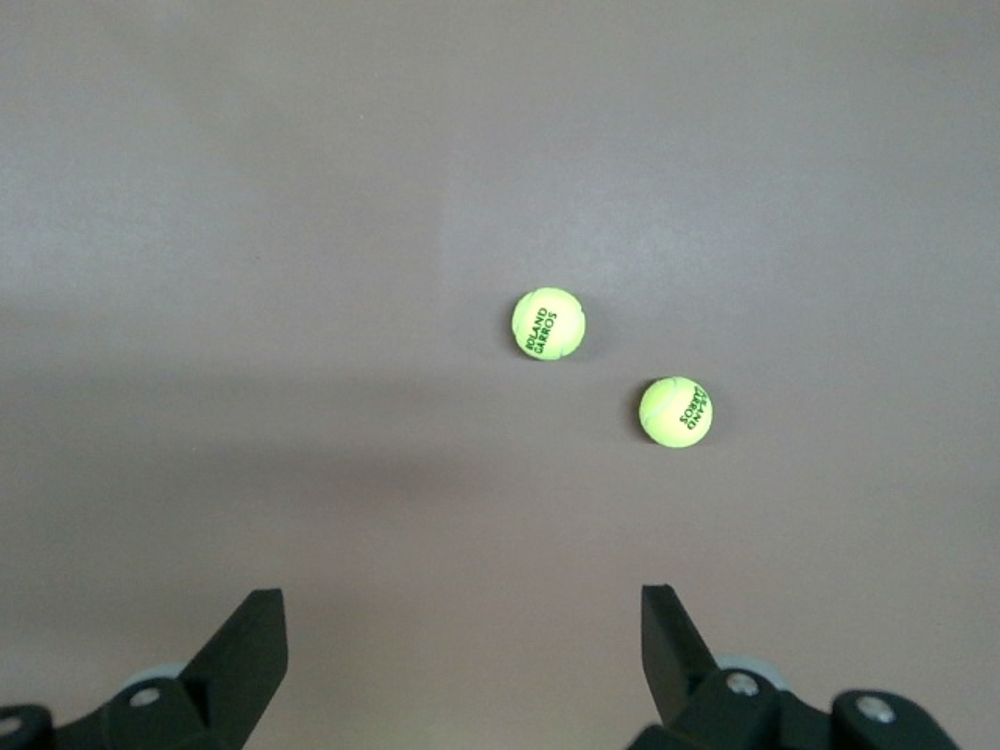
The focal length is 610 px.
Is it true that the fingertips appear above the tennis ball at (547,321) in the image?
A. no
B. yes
A.
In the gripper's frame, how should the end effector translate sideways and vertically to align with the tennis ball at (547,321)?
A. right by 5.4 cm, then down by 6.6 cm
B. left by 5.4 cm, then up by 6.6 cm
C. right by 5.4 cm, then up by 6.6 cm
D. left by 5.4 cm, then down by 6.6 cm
C.
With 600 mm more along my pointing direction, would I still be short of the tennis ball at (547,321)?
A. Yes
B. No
B.
